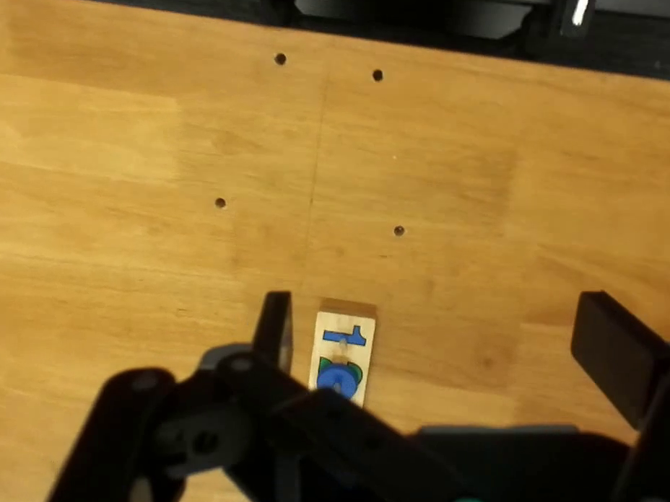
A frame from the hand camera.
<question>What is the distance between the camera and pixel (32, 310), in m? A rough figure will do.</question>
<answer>0.51</answer>
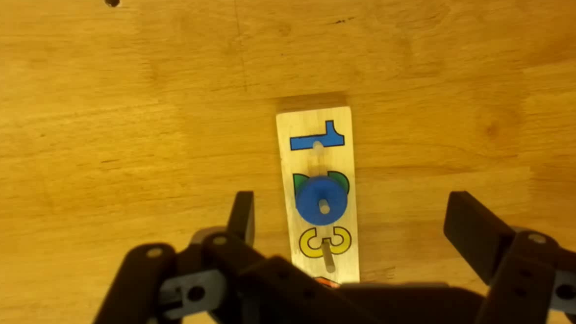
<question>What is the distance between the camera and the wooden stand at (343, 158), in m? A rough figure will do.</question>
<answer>0.26</answer>
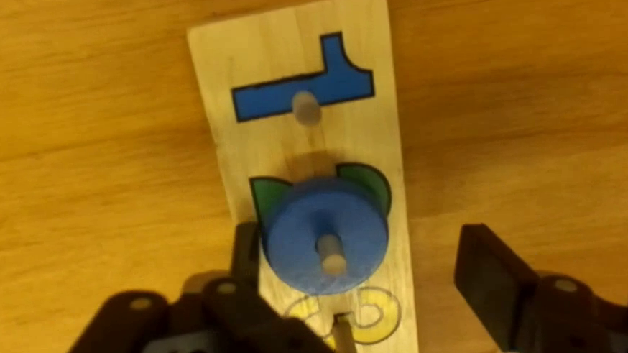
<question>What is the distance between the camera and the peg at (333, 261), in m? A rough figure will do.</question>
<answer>0.15</answer>
